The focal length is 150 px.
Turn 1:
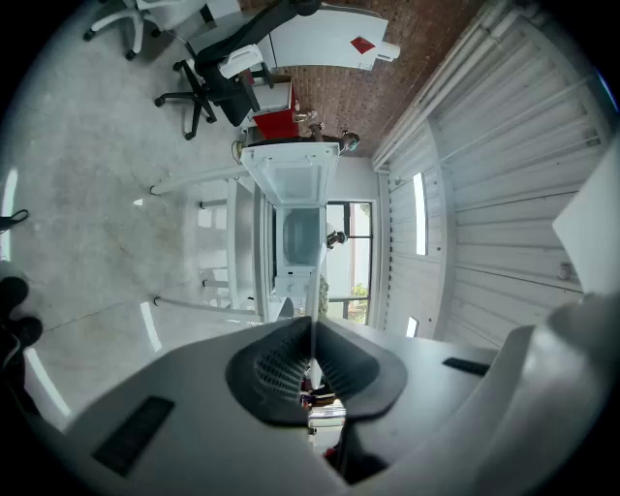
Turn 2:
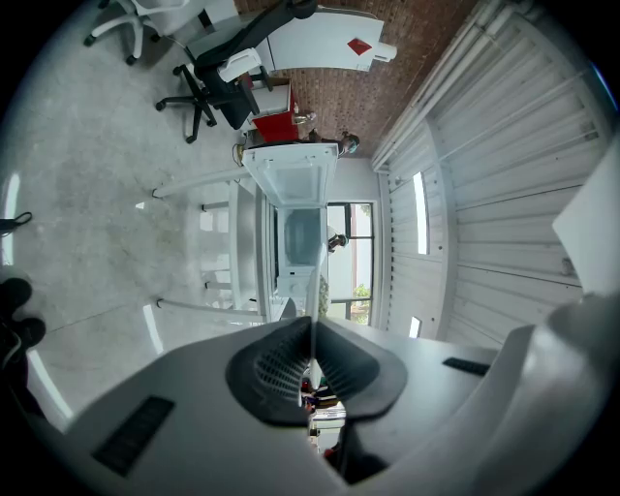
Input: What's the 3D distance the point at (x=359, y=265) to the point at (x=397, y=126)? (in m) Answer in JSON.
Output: {"result_m": 2.9}
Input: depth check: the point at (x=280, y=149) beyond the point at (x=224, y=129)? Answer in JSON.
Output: {"result": false}
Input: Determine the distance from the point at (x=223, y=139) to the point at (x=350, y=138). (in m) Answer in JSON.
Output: {"result_m": 1.5}
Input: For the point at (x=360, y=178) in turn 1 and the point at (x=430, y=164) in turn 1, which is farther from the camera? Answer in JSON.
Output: {"result": "point at (x=360, y=178) in turn 1"}
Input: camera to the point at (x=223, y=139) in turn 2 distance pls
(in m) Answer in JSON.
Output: {"result_m": 1.2}
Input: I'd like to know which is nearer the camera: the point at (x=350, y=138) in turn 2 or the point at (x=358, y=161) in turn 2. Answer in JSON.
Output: {"result": "point at (x=350, y=138) in turn 2"}
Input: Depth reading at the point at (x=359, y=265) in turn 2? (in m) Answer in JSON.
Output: {"result_m": 3.3}
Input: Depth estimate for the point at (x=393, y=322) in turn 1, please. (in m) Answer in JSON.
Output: {"result_m": 2.7}
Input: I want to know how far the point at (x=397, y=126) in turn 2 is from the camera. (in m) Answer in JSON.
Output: {"result_m": 1.8}
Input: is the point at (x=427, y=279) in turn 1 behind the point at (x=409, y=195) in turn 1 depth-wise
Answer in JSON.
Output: {"result": false}
